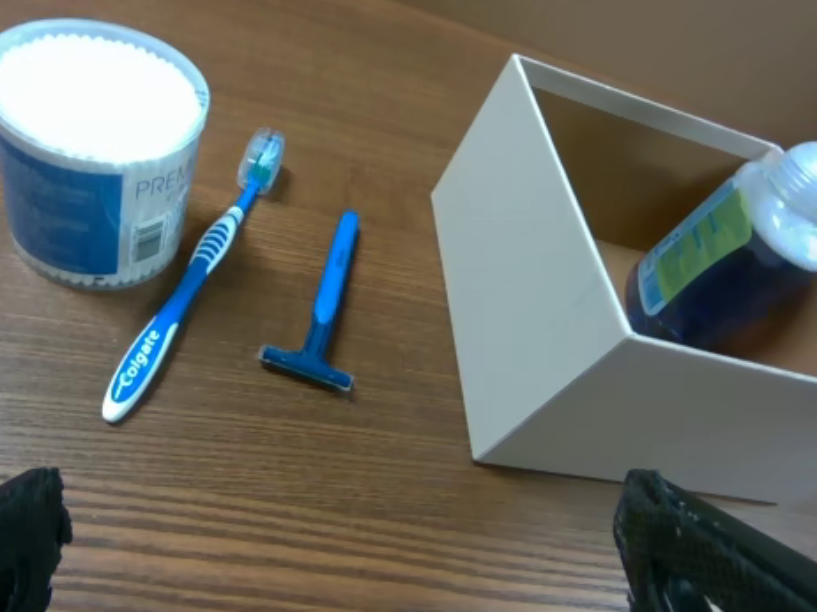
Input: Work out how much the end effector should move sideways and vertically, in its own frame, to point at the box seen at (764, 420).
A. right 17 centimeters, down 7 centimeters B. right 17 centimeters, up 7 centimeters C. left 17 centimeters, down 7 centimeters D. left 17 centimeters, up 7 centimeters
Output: A. right 17 centimeters, down 7 centimeters
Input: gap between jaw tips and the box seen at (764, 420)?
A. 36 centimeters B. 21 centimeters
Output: B. 21 centimeters
